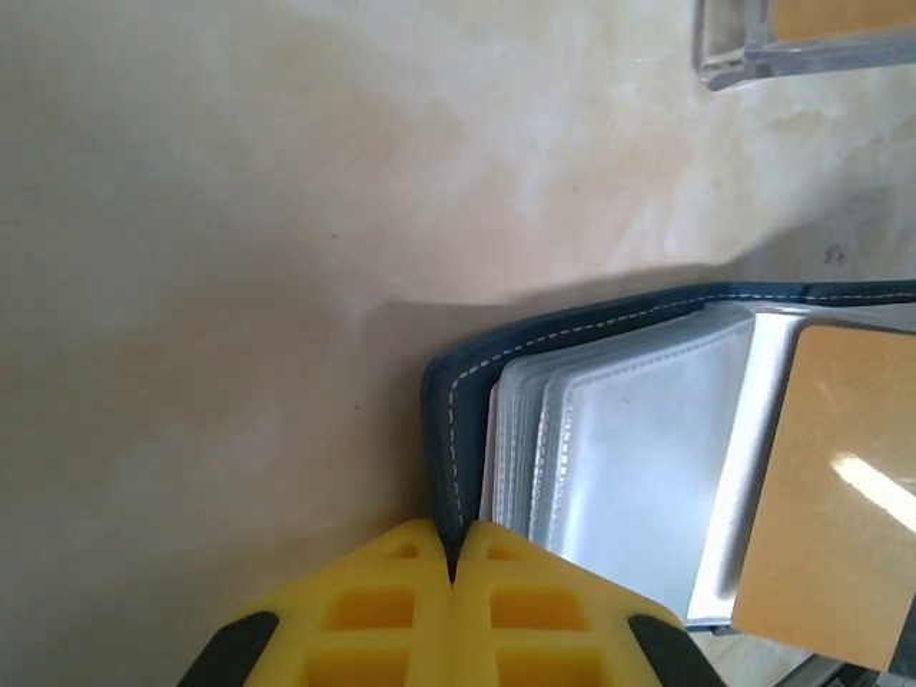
Input: As the camera sees it, are both 'the gripper isn't left of the tan card at pixel <832, 480>' and 'the tan card at pixel <832, 480> isn't right of the gripper' true? Answer in JSON.
Output: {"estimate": "no"}
Input: With the gripper at the image centre, which of its sides is less likely to bump the tan card at pixel <832, 480>, right or left? Answer in JSON.
Output: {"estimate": "left"}
